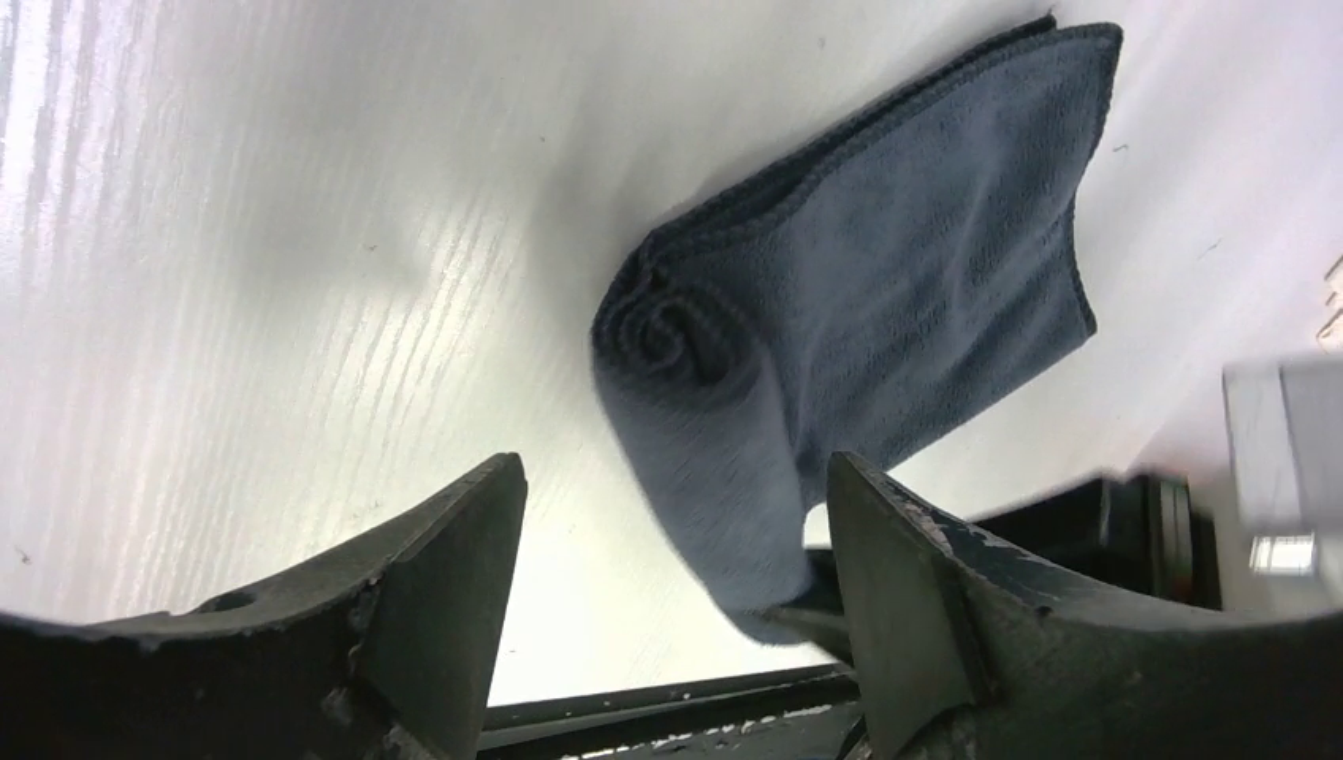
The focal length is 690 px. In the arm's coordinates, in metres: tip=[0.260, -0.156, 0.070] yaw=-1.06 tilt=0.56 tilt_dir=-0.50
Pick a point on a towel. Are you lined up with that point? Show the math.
Towel: pixel (851, 301)
Spot straight below the gripper: (567, 334)
Gap right in the picture ~ 0.102 m
Gap up in the picture ~ -0.011 m (measured in the arm's xy plane; from this camera angle, the point appears above the landing spot)
Picture right, in the arm's axes = (cos(yaw), sin(yaw)) = (cos(-1.06), sin(-1.06)) = (0.489, -0.872)
Picture up, in the arm's axes = (-sin(yaw), cos(yaw)) = (0.872, 0.489)
Move = gap right * picture right + gap up * picture up = 0.102 * (0.489, -0.872) + (-0.011) * (0.872, 0.489) = (0.040, -0.094) m
Goal = tip + move = (0.260, -0.156) + (0.040, -0.094) = (0.300, -0.250) m
Distance to move = sqrt(0.040**2 + (-0.094)**2) = 0.102 m
Lined up (within 0.02 m)? 0.102 >= 0.02, so no
